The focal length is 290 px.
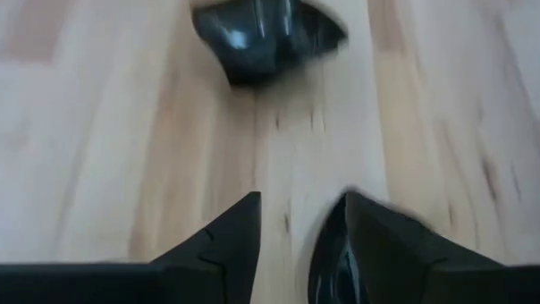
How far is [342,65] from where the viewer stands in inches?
9.73

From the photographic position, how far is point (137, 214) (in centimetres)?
19.7

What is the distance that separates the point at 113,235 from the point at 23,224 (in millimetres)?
59

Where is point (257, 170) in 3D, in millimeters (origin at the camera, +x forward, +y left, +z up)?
(211, 9, -13)

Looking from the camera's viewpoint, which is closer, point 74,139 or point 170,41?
point 74,139

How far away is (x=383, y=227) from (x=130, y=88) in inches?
8.66

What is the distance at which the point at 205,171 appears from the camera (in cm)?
20.9

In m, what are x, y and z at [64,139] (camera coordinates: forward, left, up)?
(0.213, 0.150, 0.009)

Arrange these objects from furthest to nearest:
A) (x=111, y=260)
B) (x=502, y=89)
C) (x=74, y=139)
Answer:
(x=502, y=89), (x=74, y=139), (x=111, y=260)

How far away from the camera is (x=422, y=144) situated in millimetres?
223

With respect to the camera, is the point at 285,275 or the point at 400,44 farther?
the point at 400,44

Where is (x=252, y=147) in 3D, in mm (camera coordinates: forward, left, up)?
(217, 13, 4)

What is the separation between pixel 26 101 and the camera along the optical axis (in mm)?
223

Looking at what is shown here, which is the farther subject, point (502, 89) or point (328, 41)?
point (502, 89)

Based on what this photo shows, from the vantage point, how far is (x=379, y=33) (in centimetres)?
26.1

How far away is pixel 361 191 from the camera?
0.682 feet

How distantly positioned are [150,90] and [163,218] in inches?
4.00

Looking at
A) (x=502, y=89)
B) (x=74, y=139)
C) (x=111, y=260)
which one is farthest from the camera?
(x=502, y=89)

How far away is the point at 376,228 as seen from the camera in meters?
0.079

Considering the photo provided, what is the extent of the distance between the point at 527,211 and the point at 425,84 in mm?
123

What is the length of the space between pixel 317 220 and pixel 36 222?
0.187 meters

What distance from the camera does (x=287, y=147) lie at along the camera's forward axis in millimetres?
218

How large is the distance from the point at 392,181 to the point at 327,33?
0.381 ft
